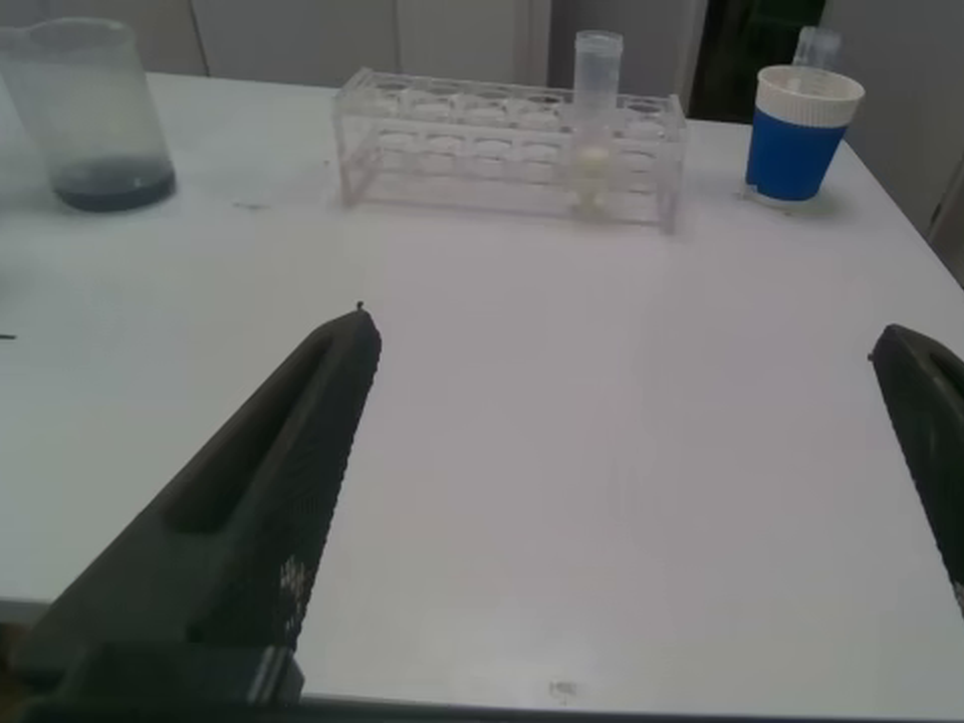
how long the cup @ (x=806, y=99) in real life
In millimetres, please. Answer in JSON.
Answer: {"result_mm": 97}
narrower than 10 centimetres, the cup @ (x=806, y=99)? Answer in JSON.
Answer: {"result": true}
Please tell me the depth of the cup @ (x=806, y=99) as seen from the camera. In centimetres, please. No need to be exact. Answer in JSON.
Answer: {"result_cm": 45}
